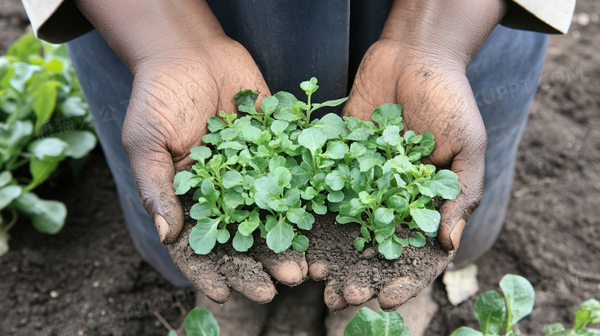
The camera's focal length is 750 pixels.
For the white debris on soil, the width is 3.4 cm.
The real-world length of the small plant cluster at pixel <312, 174> comes to approximately 18.8 cm.
